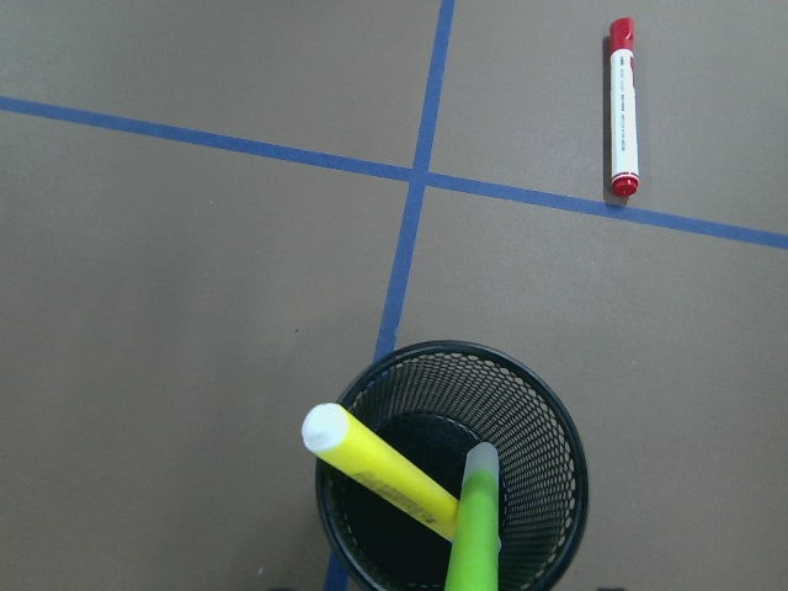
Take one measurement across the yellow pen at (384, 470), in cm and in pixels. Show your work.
Actual size: about 1.5 cm
Edge pixels: (370, 489), (398, 452)
Apparent size = sqrt((398 - 370)^2 + (489 - 452)^2) = 46 px
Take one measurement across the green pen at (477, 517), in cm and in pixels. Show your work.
Actual size: about 1.4 cm
Edge pixels: (457, 516), (498, 518)
Apparent size = sqrt((498 - 457)^2 + (518 - 516)^2) = 41 px
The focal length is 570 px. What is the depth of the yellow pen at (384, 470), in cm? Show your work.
Depth = focal length * actual size / apparent size = 570 * 1.5 / 46 = 18.6 cm
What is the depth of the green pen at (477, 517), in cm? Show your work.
Depth = focal length * actual size / apparent size = 570 * 1.4 / 41 = 19.5 cm
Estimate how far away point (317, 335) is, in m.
0.307
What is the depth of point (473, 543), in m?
0.182
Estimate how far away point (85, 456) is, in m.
0.275
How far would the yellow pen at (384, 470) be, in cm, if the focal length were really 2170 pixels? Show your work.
Depth = focal length * actual size / apparent size = 2170 * 1.5 / 46 = 70.8 cm
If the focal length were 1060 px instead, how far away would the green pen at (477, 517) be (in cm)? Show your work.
Depth = focal length * actual size / apparent size = 1060 * 1.4 / 41 = 36.2 cm
